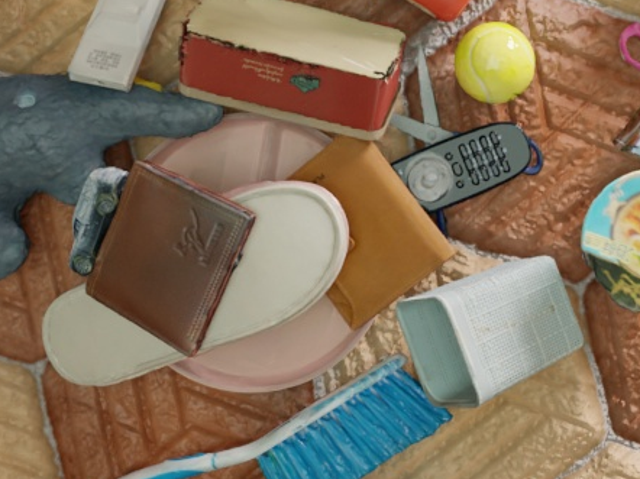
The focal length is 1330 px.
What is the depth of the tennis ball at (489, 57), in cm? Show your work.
Opposite edges: (495, 21), (495, 104)
Real size ≈ 6.7 cm
Apparent size = 104 - 21 = 83 px
Distance = focal length × real size / apparent size = 1330 × 6.7 / 83 = 107.4 cm
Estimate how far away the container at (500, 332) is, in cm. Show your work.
Opposite edges: (411, 360), (571, 302)
Real size ≈ 13.4 cm
Apparent size = √((571 - 411)² + (360 - 302)²) = 170 px
Distance = focal length × real size / apparent size = 1330 × 13.4 / 170 = 104.8 cm
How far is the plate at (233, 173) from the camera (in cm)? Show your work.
Opposite edges: (257, 114), (257, 393)
Real size ≈ 22.9 cm
Apparent size = 393 - 114 = 279 px
Distance = focal length × real size / apparent size = 1330 × 22.9 / 279 = 109.2 cm
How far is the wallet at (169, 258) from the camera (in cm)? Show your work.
Opposite edges: (197, 186), (138, 327)
Real size ≈ 11.6 cm
Apparent size = √((197 - 138)² + (327 - 186)²) = 153 px
Distance = focal length × real size / apparent size = 1330 × 11.6 / 153 = 100.8 cm
